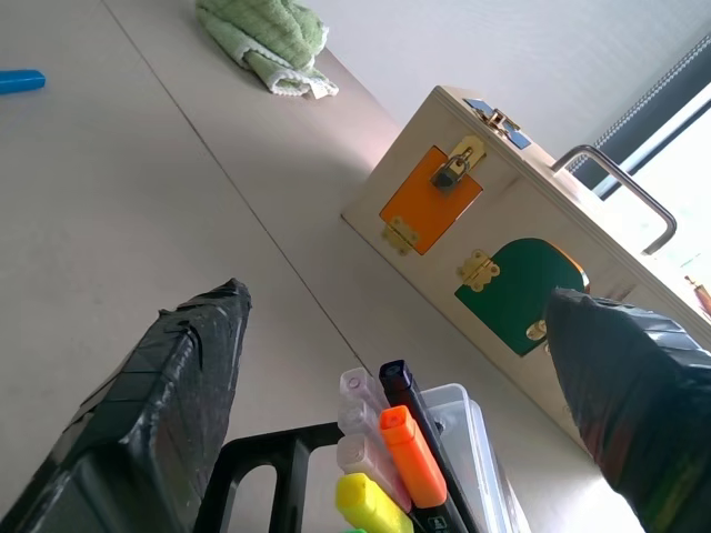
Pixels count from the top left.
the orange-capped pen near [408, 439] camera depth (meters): 0.104
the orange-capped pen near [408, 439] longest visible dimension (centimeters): 2.7
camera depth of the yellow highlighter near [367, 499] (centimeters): 9.6
